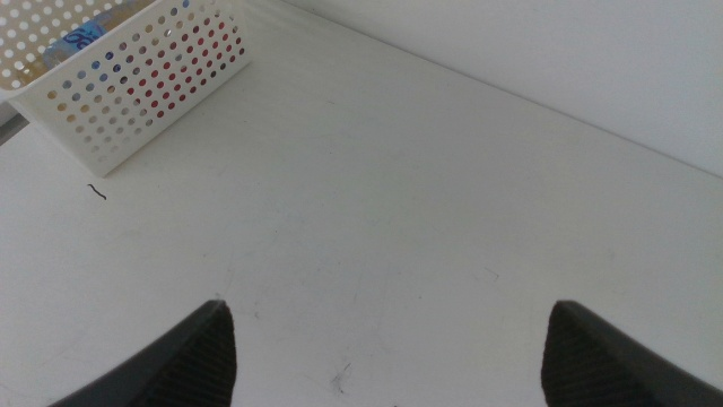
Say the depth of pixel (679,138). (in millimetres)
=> The camera is 506 millimetres from pixel (679,138).
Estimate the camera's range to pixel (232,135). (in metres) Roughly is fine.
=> Looks like 0.57 metres.
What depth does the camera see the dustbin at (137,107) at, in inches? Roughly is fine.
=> 21 inches or so.
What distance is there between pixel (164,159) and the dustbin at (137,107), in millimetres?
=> Looks like 62 millimetres.
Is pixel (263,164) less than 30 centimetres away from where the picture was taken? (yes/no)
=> No.
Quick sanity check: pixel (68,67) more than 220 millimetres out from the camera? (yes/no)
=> Yes.
